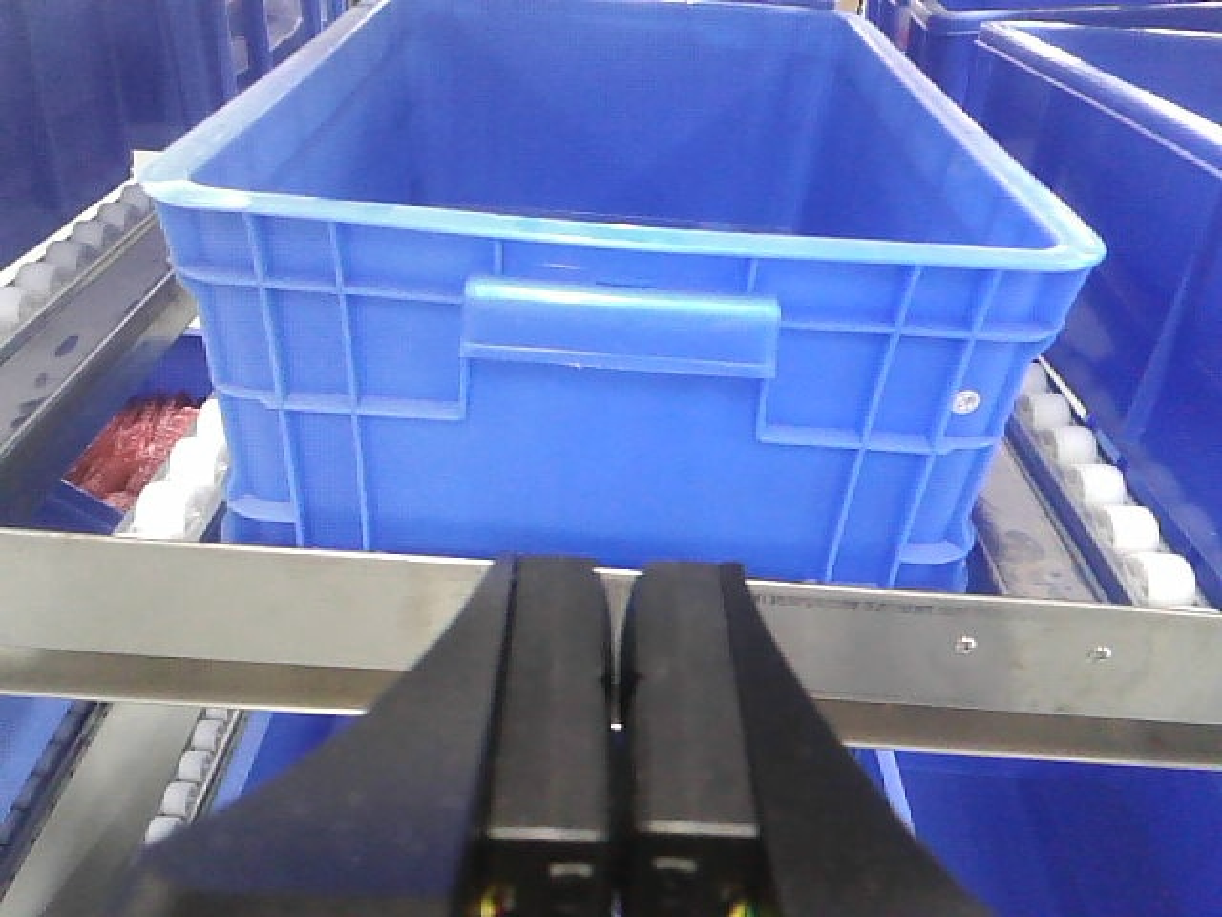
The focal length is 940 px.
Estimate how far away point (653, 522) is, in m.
0.376
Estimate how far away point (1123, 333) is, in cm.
49.5
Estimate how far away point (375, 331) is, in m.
0.330
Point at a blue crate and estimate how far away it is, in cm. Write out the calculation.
Location: (548, 281)
Edges: (173, 250), (1065, 310)
Size in pixels = sqrt((1065 - 173)^2 + (310 - 250)^2) = 894 px
Real size ≈ 29.9 cm
Depth = focal length * real size / size in pixels = 940 * 29.9 / 894 = 31.4 cm
